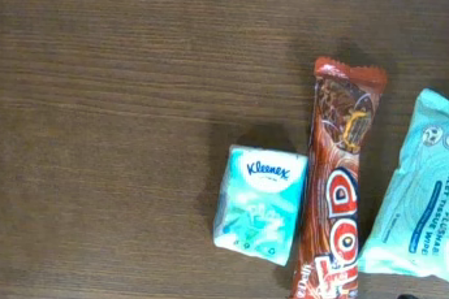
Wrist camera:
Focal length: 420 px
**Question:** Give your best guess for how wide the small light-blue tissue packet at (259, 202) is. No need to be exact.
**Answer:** It's about 0.05 m across.

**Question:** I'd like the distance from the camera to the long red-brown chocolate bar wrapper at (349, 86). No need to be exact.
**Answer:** Around 0.28 m.

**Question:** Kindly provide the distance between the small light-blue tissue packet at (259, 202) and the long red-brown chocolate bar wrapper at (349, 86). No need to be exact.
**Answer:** The distance is about 0.10 m.

